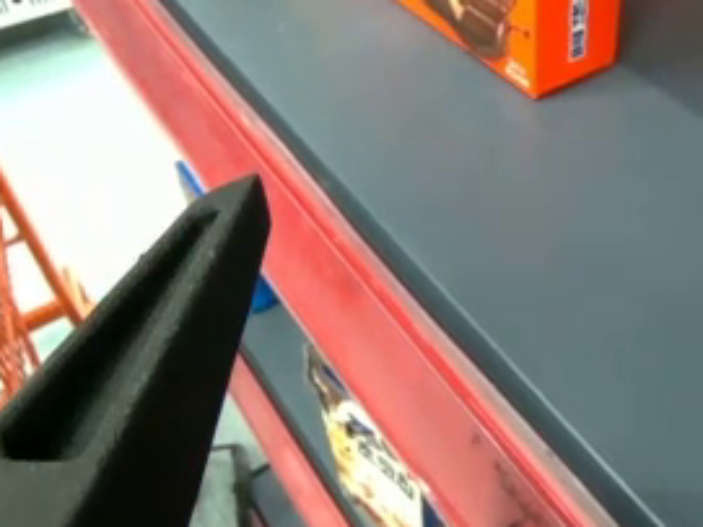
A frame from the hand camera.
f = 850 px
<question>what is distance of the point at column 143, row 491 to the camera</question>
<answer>0.09m</answer>
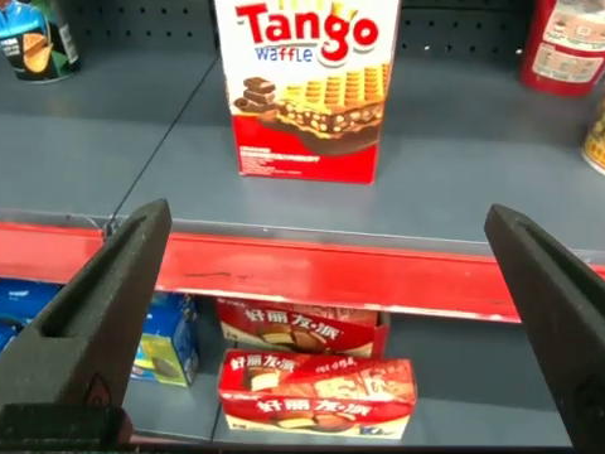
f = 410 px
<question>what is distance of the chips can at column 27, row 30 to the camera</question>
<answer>0.39m</answer>
